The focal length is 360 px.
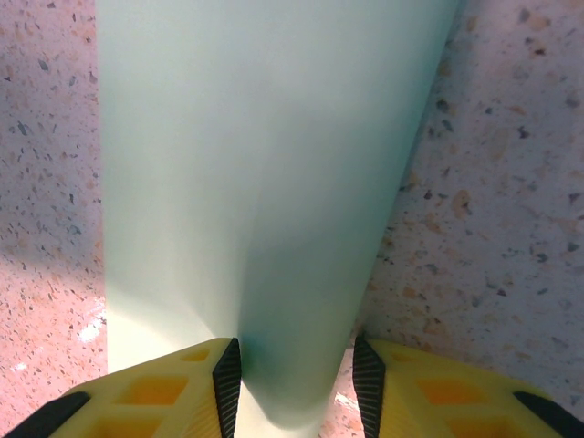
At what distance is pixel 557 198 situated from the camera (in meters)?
0.065

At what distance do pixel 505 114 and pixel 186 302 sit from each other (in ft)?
0.321

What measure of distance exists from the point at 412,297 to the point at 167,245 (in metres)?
0.072

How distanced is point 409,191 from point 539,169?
2.3cm

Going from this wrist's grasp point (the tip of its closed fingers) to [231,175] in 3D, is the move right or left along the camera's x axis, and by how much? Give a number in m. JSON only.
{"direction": "left", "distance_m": 0.017}

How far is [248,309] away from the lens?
0.334 feet

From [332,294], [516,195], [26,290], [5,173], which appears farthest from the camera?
[26,290]

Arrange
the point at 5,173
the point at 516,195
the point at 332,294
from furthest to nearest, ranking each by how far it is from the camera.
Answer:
the point at 5,173, the point at 332,294, the point at 516,195

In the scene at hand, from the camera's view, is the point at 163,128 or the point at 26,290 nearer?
the point at 163,128

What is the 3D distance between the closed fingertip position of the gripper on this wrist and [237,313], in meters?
0.022

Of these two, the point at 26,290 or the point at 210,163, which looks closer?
the point at 210,163

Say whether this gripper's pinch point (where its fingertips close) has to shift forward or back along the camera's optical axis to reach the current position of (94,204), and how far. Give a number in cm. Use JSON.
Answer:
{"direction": "forward", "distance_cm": 2.6}

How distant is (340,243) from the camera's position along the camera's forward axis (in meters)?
0.084

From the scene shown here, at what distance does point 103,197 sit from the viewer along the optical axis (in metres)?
0.116

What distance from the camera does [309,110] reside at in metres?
0.078

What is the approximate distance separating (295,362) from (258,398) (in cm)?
2.2

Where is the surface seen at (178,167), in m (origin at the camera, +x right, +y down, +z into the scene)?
(-0.032, -0.015, 0.098)

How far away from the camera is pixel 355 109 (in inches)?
2.90

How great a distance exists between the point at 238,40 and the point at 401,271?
6.4 cm

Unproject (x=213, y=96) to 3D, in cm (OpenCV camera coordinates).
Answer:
(-2.0, -3.1, 8.7)

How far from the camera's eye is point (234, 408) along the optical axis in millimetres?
91

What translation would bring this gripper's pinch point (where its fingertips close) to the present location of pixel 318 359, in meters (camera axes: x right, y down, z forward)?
(0.006, 0.003, 0.005)

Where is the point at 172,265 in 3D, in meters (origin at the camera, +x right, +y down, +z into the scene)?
(-0.037, 0.013, 0.110)

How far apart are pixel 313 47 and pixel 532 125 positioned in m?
0.044

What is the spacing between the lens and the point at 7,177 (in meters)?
0.135

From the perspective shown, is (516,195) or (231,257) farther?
(231,257)

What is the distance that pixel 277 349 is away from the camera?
0.102 meters
